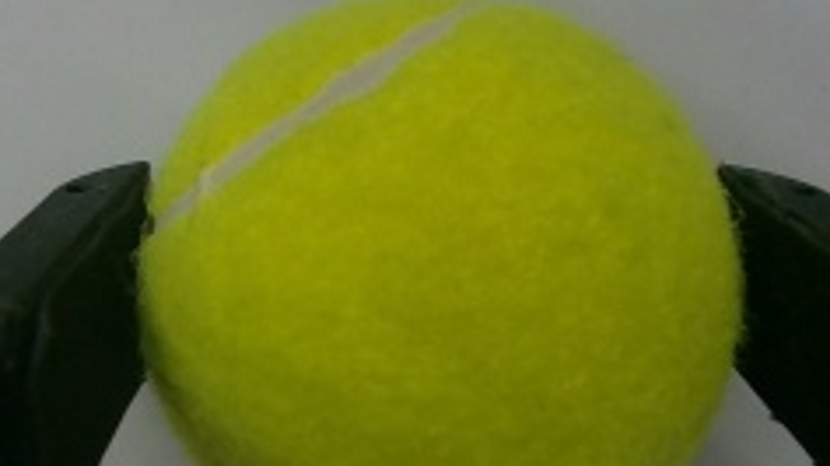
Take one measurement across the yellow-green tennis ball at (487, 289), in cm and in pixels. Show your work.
Actual size ~ 5.8 cm
Opposite edges: (145, 289), (737, 289)
Size in pixels = 737 - 145 = 592 px
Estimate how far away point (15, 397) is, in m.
0.06
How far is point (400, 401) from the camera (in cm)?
6.5
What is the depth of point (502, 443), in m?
0.07
